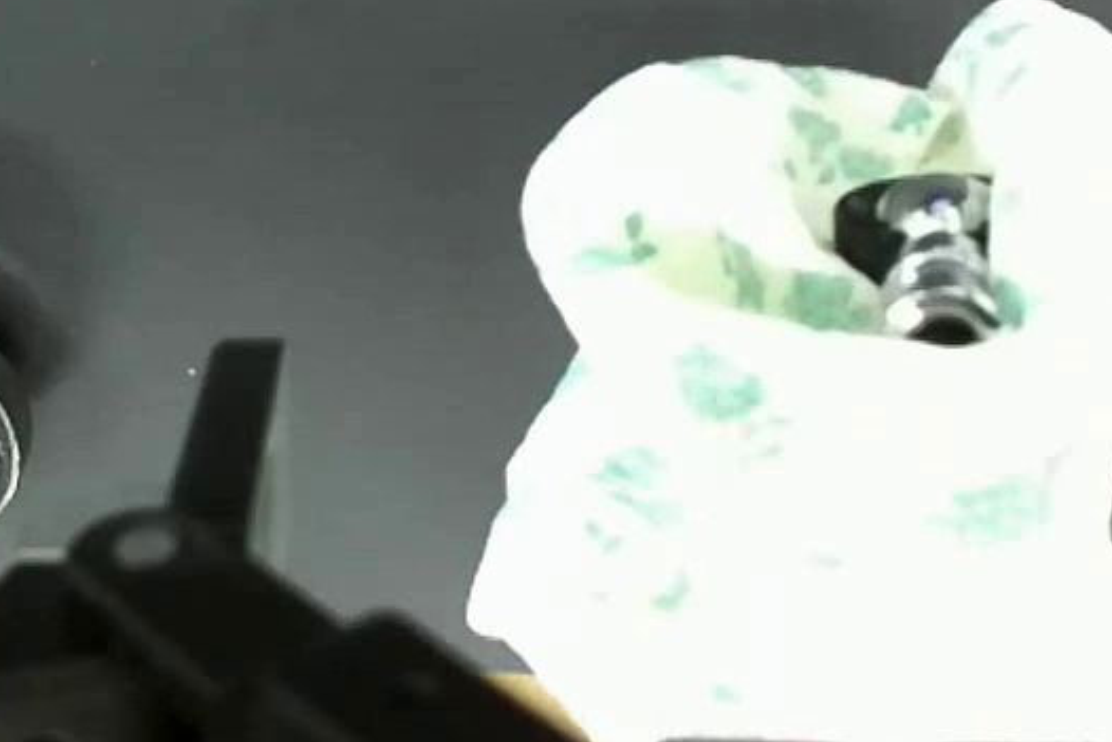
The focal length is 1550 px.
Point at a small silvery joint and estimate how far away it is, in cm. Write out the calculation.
Position in the image: (937, 271)
Edges: (850, 266), (989, 255)
Size in pixels = sqrt((989 - 850)^2 + (266 - 255)^2) = 139 px
Physical size ≈ 2.1 cm
Depth = focal length * physical size / size in pixels = 1550 * 2.1 / 139 = 23.4 cm
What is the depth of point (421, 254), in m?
0.474
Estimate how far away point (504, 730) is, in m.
0.089
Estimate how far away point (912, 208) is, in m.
0.236
